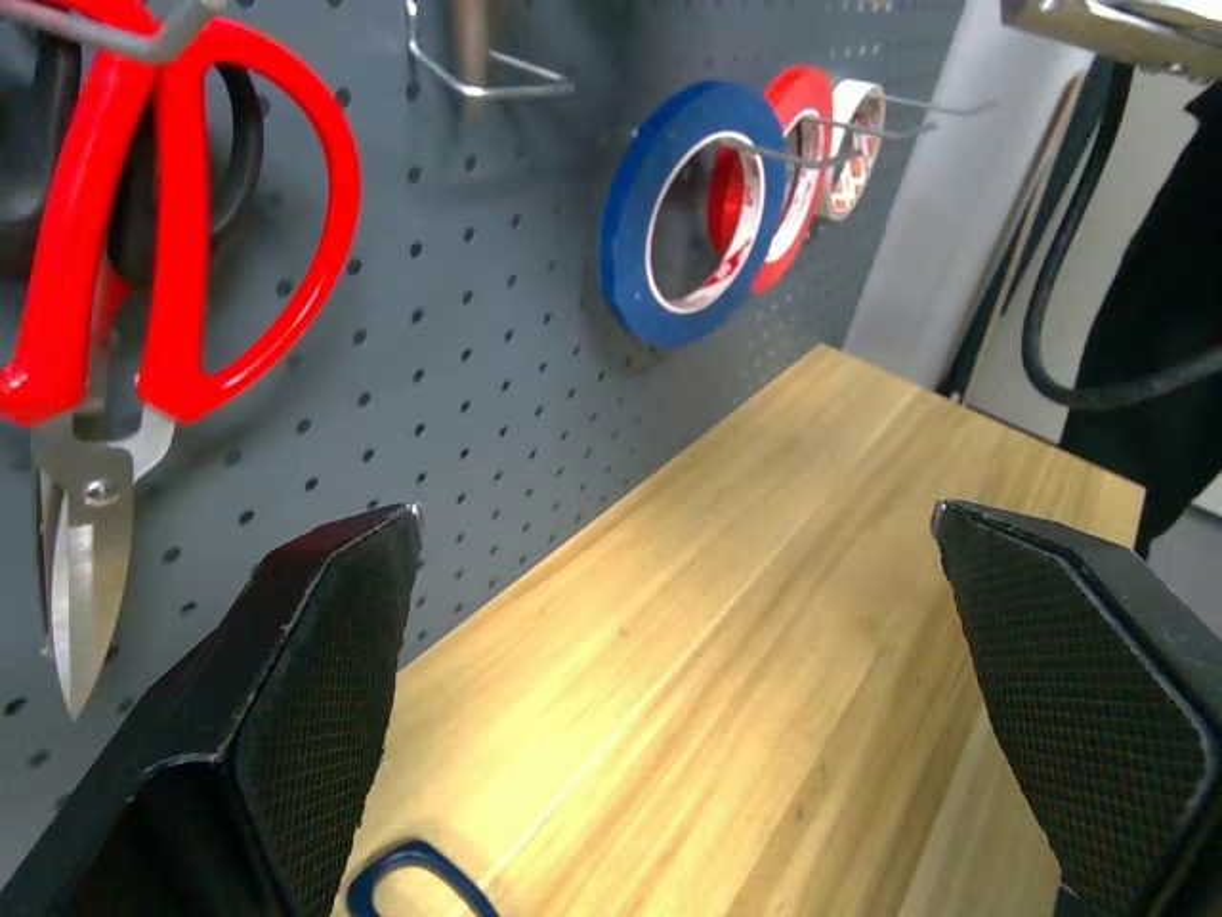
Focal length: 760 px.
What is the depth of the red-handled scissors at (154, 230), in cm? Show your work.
True size: about 5.7 cm
Edge pixels: (48, 202), (334, 280)
Apparent size = sqrt((334 - 48)^2 + (280 - 202)^2) = 296 px
Depth = focal length * true size / apparent size = 760 * 5.7 / 296 = 14.6 cm
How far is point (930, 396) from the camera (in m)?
0.62
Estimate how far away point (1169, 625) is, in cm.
6.8
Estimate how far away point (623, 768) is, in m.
0.33
